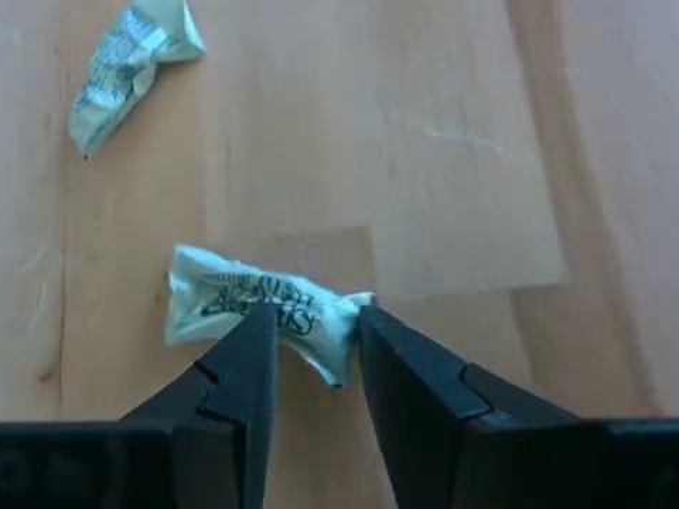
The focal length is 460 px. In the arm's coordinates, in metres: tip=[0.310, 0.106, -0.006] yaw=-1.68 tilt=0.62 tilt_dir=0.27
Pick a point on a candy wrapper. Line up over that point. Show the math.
Candy wrapper: at (152, 37)
Where the gripper would land: (327, 329)
Error right in the picture ~ -0.048 m
Error up in the picture ~ 0.083 m
Picture right, in the arm's axes = (cos(yaw), sin(yaw)) = (cos(-1.68), sin(-1.68)) = (-0.109, -0.994)
Picture up, in the arm's axes = (-sin(yaw), cos(yaw)) = (0.994, -0.109)
Move = error right * picture right + error up * picture up = -0.048 * (-0.109, -0.994) + 0.083 * (0.994, -0.109) = (0.088, 0.039) m
Goal = tip + move = (0.310, 0.106) + (0.088, 0.039) = (0.398, 0.145) m
Distance to move = sqrt(0.088**2 + 0.039**2) = 0.096 m
Lined up to begin with (within 0.02 m)? 0.096 >= 0.02, so no
